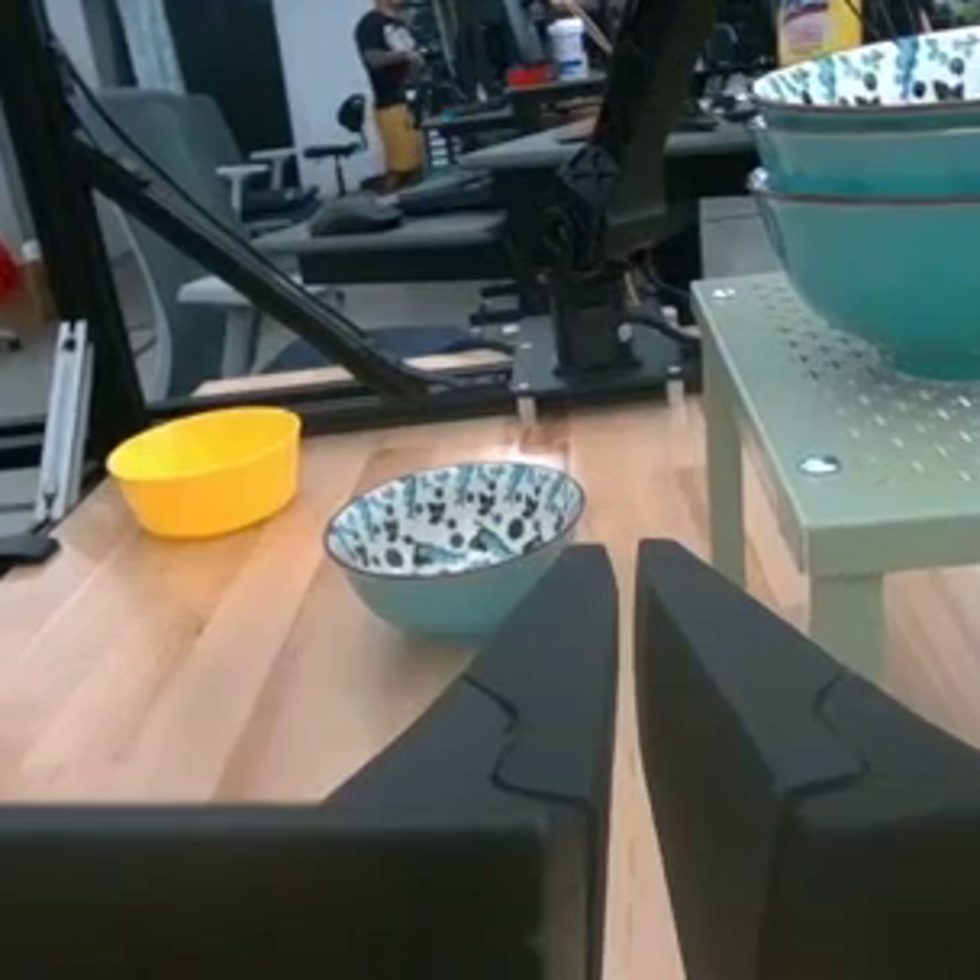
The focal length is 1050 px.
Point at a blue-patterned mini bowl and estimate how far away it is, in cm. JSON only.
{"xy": [933, 162], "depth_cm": 23.3}
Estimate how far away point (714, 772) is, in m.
0.074
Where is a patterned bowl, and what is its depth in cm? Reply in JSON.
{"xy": [446, 543], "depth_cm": 52.2}
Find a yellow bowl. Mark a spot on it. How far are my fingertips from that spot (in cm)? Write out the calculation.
Where the fingertips would meet: at (628, 583), depth: about 10.9 cm
Yellow bowl: at (224, 491), depth: about 61.7 cm
Ahead = object depth - fingertip depth = 61.7 - 10.9 = 50.8 cm
Right of the fingertips: about -18.9 cm
Down from the fingertips: about 3.2 cm
Distance = sqrt(ahead^2 + right^2 + down^2) = sqrt(50.8^2 + (-18.9)^2 + 3.2^2) = 54.3 cm
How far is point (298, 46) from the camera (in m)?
5.593
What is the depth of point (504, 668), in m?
0.074
